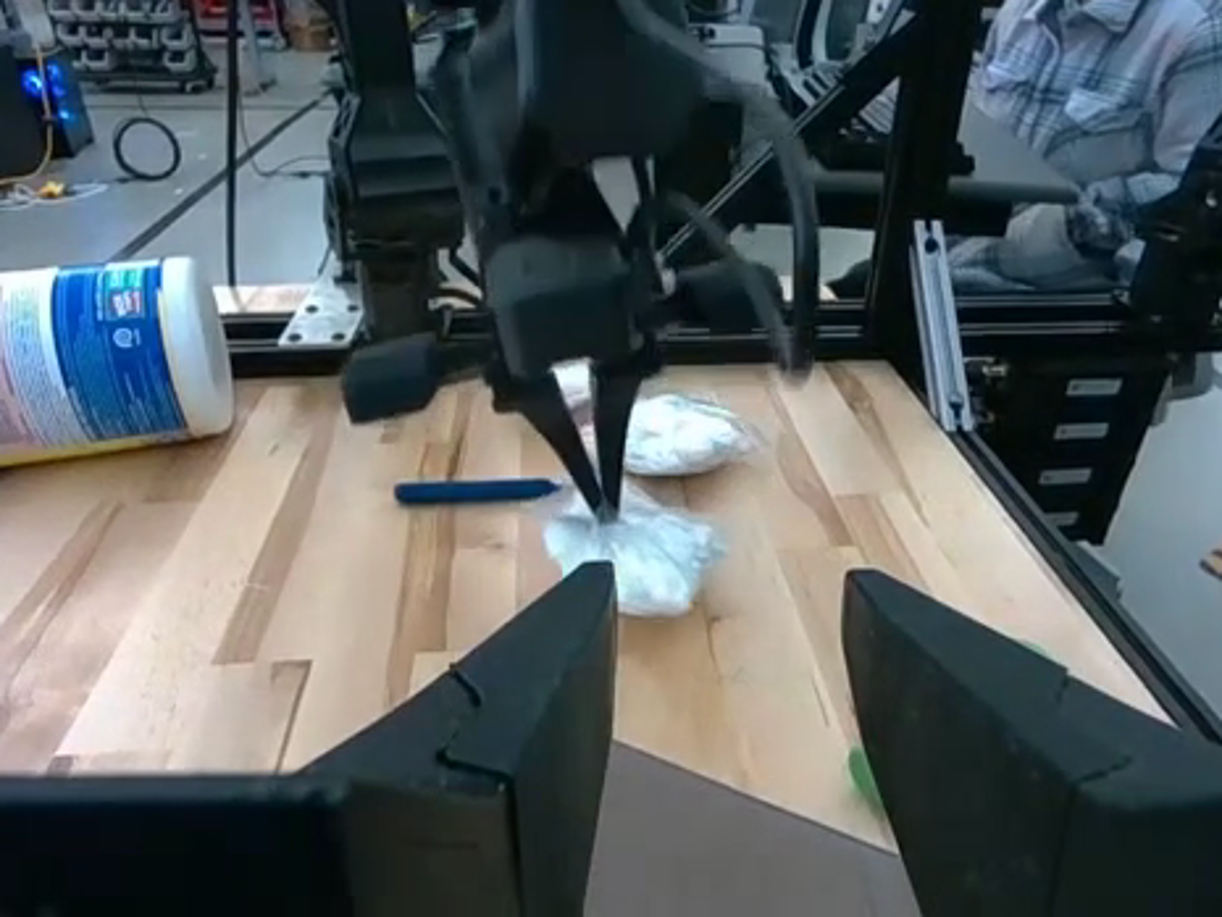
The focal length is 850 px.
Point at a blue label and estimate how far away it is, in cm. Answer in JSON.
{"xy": [106, 300], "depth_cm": 45.7}
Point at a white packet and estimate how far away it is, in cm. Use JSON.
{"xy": [660, 545], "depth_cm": 40.1}
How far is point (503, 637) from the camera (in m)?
0.084
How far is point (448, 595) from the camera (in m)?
0.410
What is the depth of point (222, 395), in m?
0.503
